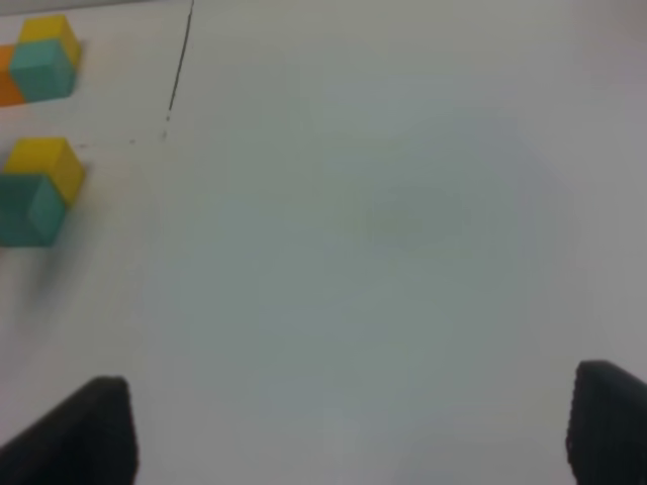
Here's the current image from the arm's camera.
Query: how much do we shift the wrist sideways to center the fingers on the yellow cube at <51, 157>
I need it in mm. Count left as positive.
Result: 191
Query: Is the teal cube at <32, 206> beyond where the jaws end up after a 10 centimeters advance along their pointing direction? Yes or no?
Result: Yes
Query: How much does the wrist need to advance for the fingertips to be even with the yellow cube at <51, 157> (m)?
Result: 0.346
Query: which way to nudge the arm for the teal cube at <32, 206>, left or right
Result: left
